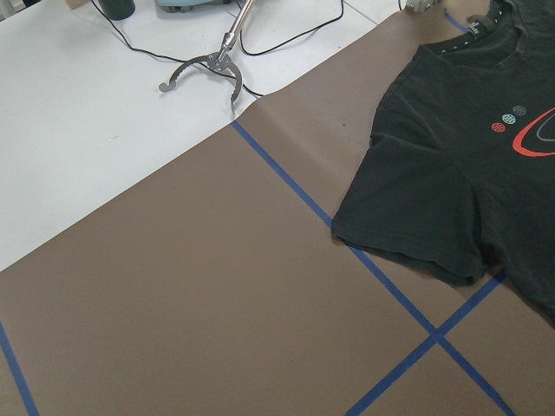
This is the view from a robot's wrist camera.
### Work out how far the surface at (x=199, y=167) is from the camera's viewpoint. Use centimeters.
57.3 cm

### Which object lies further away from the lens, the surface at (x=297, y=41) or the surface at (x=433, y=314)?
the surface at (x=297, y=41)

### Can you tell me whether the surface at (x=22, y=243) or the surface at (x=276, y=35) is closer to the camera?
the surface at (x=22, y=243)

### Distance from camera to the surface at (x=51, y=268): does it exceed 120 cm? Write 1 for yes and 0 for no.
0

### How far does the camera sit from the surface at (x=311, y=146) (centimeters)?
57.6 cm

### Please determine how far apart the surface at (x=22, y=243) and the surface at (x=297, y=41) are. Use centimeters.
63.1 cm

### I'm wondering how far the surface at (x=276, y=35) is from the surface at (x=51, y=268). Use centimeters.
61.1 cm

